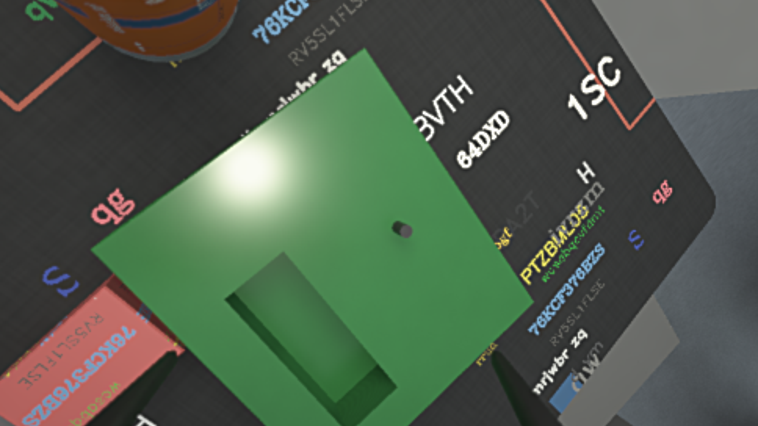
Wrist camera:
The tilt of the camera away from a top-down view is 21 degrees.
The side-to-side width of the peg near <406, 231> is 6 mm.
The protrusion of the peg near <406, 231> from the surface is 10 mm.
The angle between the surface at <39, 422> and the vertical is 90 degrees.
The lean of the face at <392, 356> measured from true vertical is 90 degrees.
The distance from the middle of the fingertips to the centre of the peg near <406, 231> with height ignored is 52 mm.
